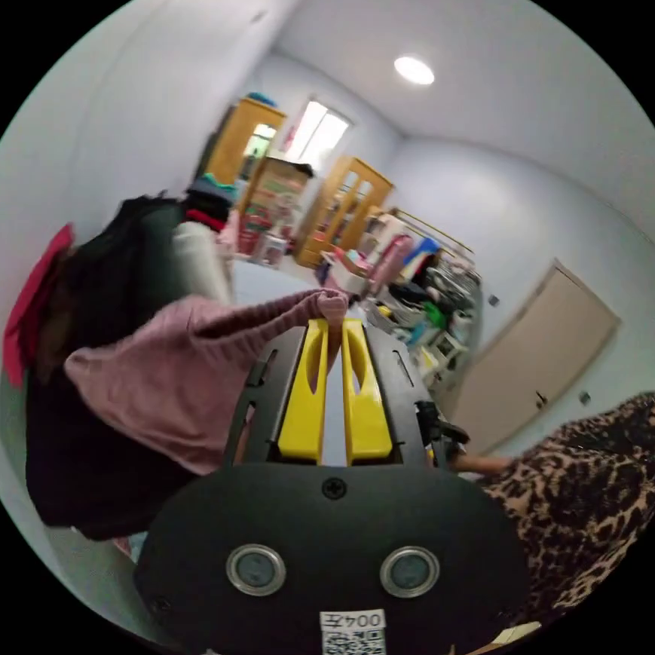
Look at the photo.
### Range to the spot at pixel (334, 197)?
It's 278.7 cm away.

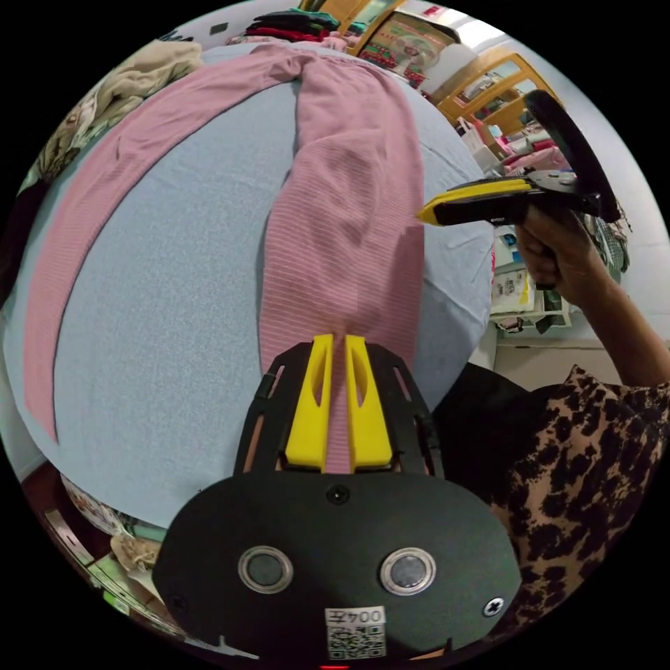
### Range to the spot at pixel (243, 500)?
It's 4.2 cm away.

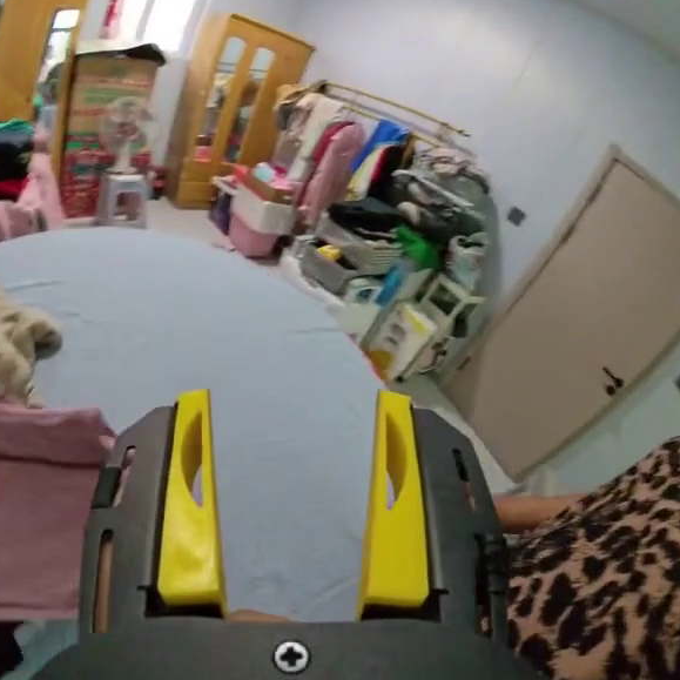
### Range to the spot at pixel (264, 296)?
It's 86.1 cm away.

